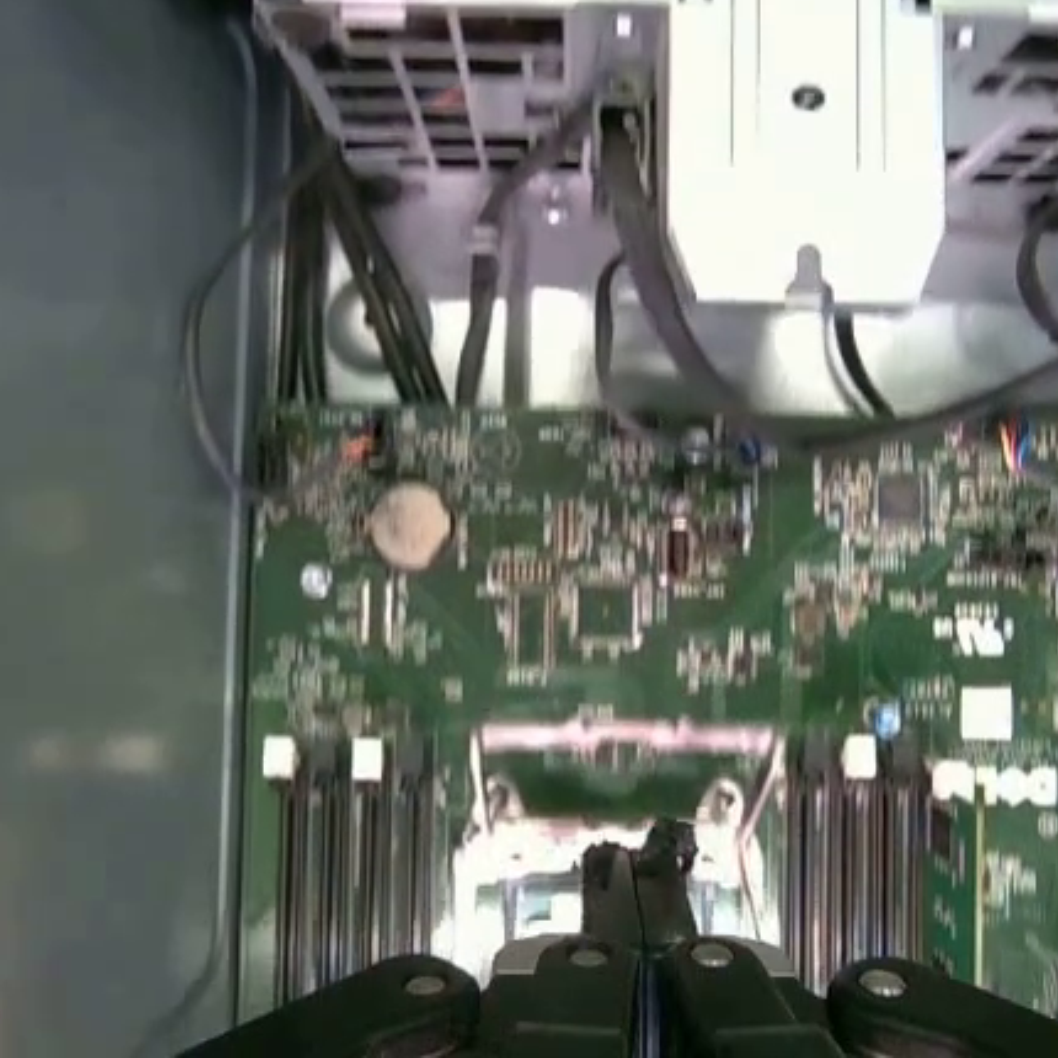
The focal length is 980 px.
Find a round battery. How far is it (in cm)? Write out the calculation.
Location: (409, 522)
Opposite edges: (379, 493), (440, 554)
Span in the image = sqrt((440 - 379)^2 + (554 - 493)^2) = 86 px
True span: about 2.1 cm
Depth = focal length * true span / span in the image = 980 * 2.1 / 86 = 23.9 cm
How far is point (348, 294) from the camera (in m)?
0.264
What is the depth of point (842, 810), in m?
0.240
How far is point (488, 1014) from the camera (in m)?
0.098
